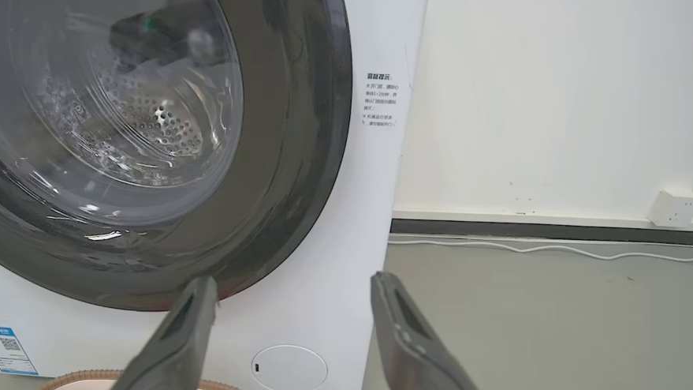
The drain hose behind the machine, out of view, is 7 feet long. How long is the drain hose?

The drain hose is 7 feet long.

what depth is the spot at (340, 140) at
Answer in a sentence.

From the lens, the spot at (340, 140) is about 37.1 centimetres away.

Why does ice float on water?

Ice floats because it is less dense than liquid water.

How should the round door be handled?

Grip it by its edge and swing it gently, without forcing it if it's locked.

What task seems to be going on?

Possibly doing laundry

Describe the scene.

A white front-loading washing machine with a dark-rimmed round door fills the left side, with the rim of a woven-edged basket below it. To the right are a white wall, a dark baseboard and a grey floor with a white cable running along it. Two grey gripper fingers reach in from the bottom.

